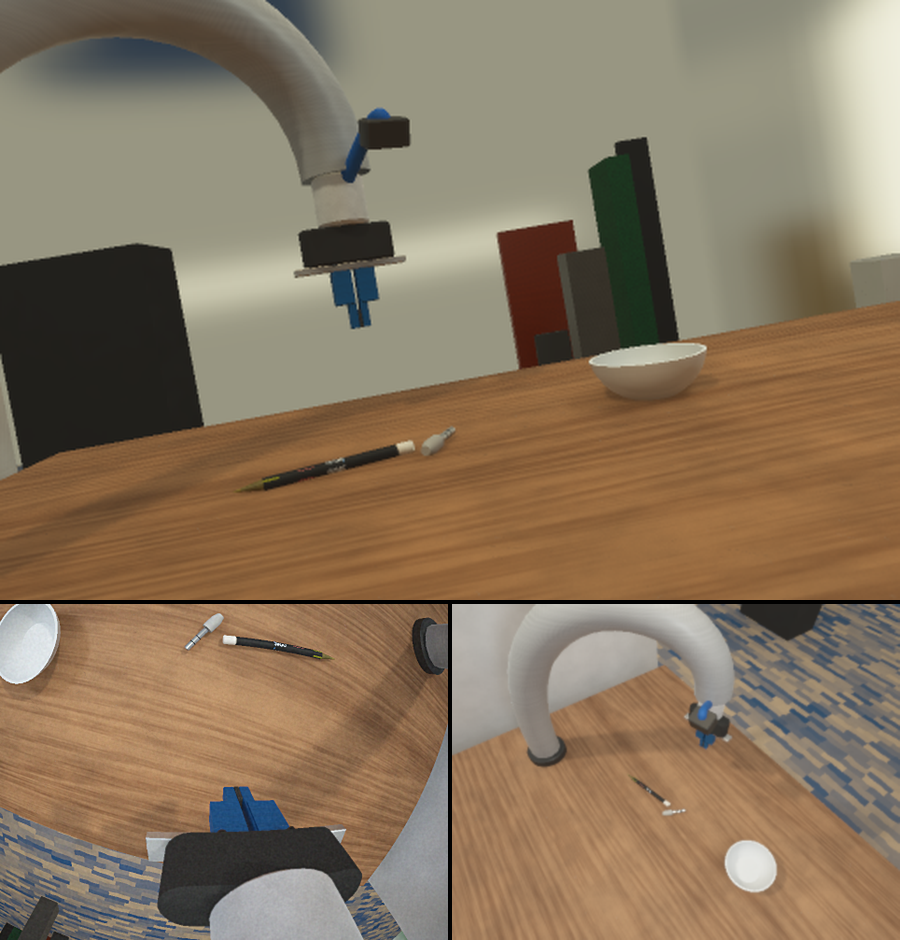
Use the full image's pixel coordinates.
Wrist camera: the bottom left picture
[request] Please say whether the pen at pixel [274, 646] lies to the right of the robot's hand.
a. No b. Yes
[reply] b
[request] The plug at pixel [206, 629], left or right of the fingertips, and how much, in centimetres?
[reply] Left by 1.8 cm.
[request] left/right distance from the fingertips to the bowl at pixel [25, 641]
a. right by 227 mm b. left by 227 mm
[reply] b
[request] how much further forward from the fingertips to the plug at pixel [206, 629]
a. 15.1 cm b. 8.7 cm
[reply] b
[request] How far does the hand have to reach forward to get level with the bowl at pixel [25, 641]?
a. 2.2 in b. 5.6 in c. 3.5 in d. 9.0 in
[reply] c
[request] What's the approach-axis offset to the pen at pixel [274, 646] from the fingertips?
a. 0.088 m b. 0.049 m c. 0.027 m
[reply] a
